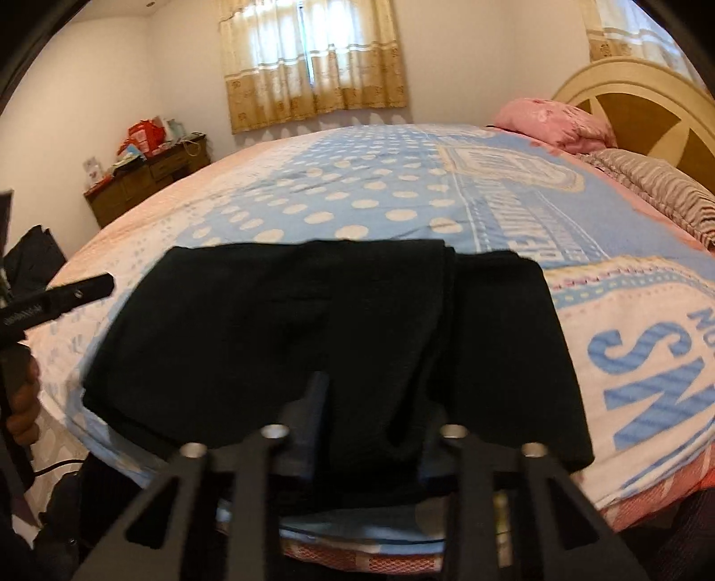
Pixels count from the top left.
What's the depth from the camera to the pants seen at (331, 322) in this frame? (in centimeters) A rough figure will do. 13 cm
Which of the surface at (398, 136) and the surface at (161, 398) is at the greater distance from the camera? the surface at (398, 136)
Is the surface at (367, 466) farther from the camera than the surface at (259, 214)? no
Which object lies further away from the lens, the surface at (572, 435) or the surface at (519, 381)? the surface at (519, 381)
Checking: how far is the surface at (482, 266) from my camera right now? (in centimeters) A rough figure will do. 15 cm
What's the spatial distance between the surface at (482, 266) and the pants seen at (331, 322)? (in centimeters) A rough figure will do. 10 cm
